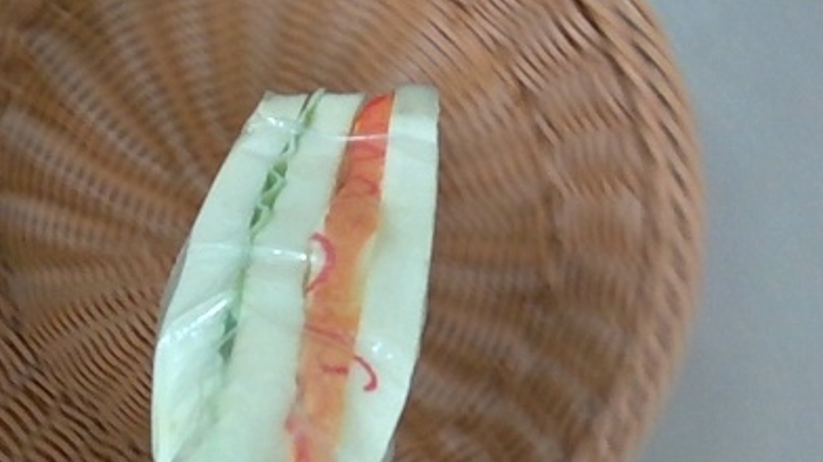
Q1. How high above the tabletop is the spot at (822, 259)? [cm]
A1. about 0.0 cm

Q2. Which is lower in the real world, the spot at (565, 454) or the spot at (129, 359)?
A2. the spot at (129, 359)

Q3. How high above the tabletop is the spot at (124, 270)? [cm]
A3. about 1.5 cm

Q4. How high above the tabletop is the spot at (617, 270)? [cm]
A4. about 3.5 cm

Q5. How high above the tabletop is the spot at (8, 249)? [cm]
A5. about 1.5 cm

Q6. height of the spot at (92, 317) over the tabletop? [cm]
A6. about 1.7 cm

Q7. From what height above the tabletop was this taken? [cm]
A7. about 30.7 cm

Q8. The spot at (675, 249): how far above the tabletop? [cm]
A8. about 5.3 cm

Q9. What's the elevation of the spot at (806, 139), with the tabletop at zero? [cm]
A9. about 0.0 cm

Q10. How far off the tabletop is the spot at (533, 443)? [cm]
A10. about 3.5 cm

